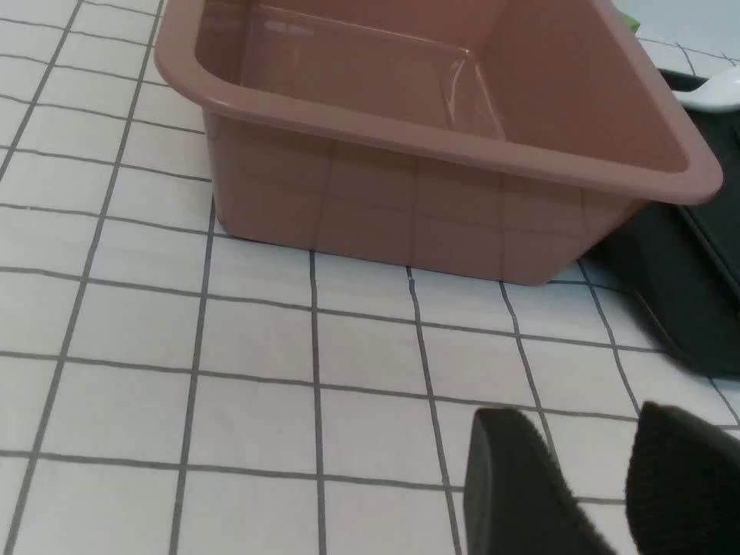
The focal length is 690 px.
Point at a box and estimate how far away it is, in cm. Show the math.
Location: (431, 208)
Edges: (206, 142), (705, 142)
Size in pixels = 705 - 206 = 499 px
Real size ≈ 20.8 cm
Depth = focal length · real size / size in pixels = 690 · 20.8 / 499 = 28.8 cm
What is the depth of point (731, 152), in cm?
50.3
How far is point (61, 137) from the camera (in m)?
0.34
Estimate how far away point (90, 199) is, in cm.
31.9
